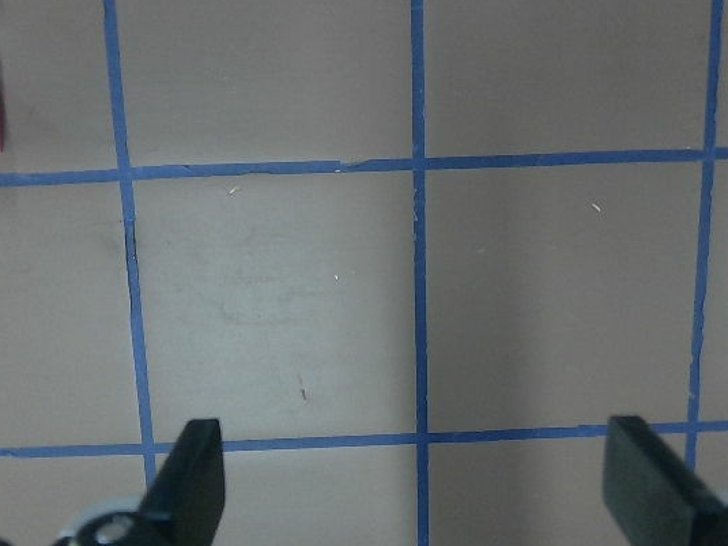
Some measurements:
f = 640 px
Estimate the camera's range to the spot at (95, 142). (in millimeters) around 516 millimeters
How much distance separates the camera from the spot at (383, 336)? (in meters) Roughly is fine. around 0.55 meters
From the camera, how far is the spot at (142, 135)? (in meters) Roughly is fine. around 0.52 meters
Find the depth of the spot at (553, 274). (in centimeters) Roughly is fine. around 54 centimeters
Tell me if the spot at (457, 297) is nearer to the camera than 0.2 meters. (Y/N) N
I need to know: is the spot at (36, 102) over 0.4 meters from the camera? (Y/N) Y
